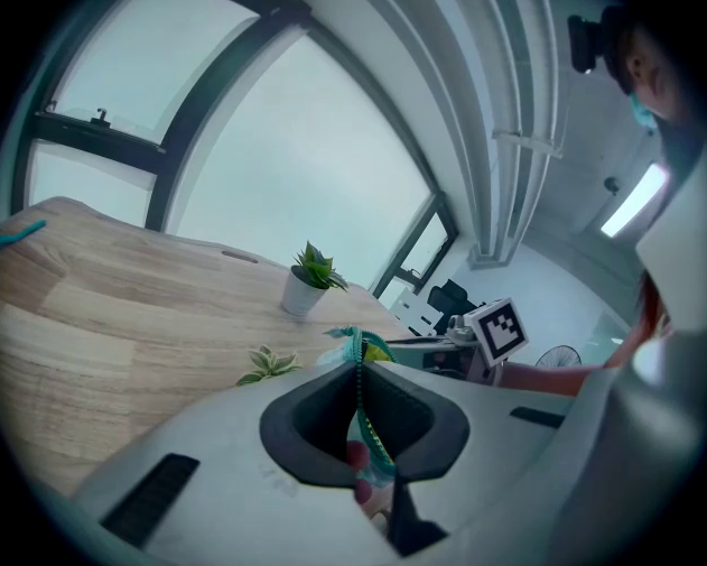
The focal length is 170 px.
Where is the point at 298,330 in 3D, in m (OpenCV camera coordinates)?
(-0.124, 0.107, 0.366)

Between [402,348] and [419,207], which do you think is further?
[419,207]

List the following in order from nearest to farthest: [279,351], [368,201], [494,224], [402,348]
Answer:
1. [402,348]
2. [279,351]
3. [368,201]
4. [494,224]

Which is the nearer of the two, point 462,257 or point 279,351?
point 279,351

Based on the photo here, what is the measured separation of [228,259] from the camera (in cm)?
42.2

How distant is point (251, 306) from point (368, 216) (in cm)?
104.1

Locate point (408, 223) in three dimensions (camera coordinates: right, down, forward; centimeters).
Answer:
(50.4, -54.6, 146.3)

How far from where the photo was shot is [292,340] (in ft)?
1.078

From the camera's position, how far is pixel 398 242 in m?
1.536

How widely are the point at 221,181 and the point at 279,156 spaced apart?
0.293 metres

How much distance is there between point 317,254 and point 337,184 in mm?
699

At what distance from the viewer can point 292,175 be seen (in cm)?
74.4

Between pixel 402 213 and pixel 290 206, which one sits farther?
pixel 402 213

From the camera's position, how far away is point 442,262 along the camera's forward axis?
211.9cm

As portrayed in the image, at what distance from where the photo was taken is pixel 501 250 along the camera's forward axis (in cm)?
199.5

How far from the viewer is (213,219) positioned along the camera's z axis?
64.0 cm

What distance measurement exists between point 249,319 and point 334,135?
0.956 metres

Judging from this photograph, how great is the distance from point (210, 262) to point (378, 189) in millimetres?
1081

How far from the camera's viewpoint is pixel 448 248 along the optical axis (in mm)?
2078

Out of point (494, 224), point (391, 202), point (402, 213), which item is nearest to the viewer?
point (391, 202)

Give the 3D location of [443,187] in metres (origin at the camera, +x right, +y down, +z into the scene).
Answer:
(0.797, -0.846, 1.280)

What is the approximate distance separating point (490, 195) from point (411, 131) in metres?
0.972

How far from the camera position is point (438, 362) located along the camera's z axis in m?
0.185
